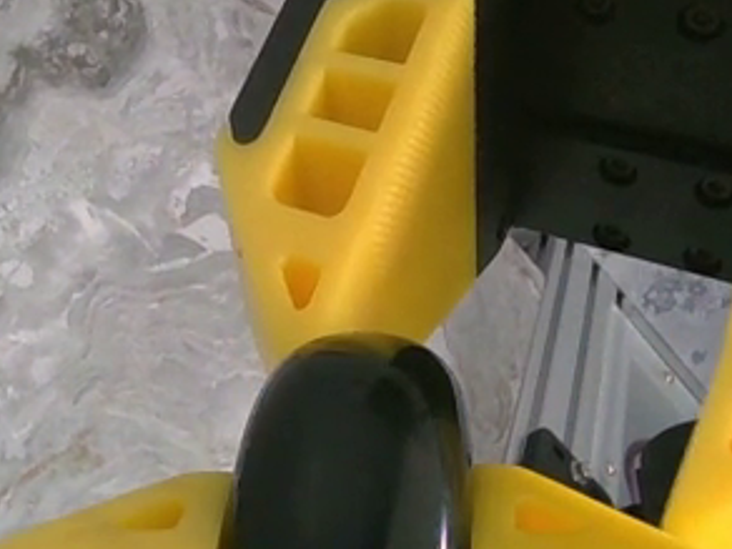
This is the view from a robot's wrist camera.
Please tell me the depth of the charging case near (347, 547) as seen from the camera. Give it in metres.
0.07m.
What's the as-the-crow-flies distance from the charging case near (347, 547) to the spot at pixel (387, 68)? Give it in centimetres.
7cm.
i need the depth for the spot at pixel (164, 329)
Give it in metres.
0.41m.
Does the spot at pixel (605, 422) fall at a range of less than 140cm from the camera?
Yes.
